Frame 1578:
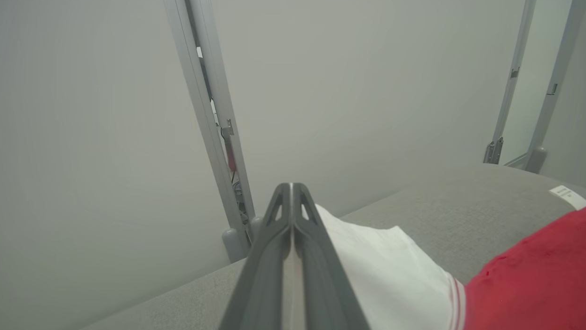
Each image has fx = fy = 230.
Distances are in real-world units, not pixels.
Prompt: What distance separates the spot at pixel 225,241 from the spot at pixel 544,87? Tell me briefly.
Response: Just about 53.2 in.

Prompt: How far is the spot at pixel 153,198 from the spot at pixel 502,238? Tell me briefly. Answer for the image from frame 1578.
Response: That's roughly 23.0 in.

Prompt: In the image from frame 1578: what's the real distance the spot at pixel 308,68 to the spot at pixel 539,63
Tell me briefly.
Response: Somewhere around 38.4 in.

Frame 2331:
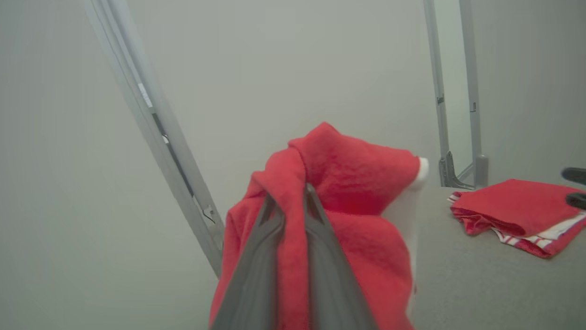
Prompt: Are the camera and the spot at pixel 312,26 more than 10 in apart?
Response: yes

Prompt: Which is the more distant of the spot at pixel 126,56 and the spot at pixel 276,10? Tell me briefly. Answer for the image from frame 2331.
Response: The farther one is the spot at pixel 276,10.

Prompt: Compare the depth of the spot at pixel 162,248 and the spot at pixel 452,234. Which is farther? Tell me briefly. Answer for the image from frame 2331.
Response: The spot at pixel 162,248.

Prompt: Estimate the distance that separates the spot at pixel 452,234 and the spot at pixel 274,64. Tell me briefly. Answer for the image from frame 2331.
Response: Approximately 22.2 in.

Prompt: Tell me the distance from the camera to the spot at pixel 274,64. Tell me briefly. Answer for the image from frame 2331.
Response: Its depth is about 24.6 in.

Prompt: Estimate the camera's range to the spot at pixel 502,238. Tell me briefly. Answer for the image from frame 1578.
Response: I'd say 10.8 in.

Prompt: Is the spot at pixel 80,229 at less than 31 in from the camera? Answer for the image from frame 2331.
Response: yes

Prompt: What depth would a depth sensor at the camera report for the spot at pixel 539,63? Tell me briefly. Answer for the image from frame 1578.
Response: 33.0 in or so.

